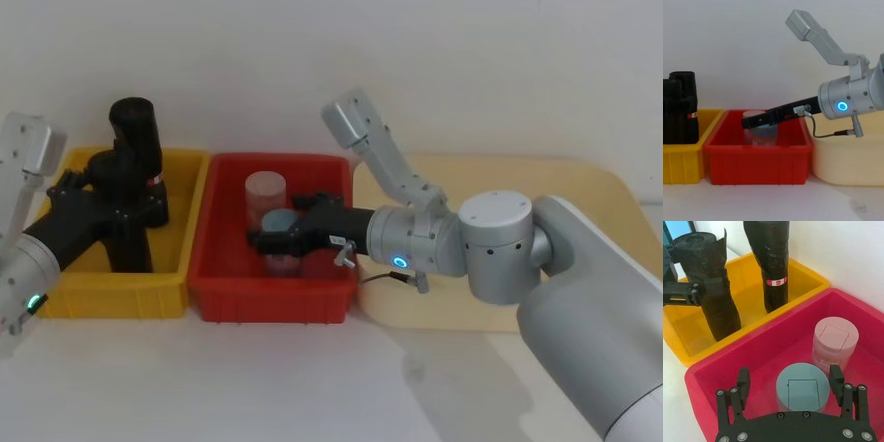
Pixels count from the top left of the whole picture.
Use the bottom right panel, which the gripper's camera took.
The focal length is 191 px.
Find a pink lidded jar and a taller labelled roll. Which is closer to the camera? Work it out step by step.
Pink lidded jar: at (835, 340), depth: about 20.7 cm
Taller labelled roll: at (771, 257), depth: about 25.7 cm
Comparison: 20.7 < 25.7
Answer: pink lidded jar
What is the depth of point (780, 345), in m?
0.281
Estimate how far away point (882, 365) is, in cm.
27.0
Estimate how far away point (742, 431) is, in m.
0.103
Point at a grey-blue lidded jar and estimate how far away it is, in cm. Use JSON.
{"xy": [802, 394], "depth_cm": 16.6}
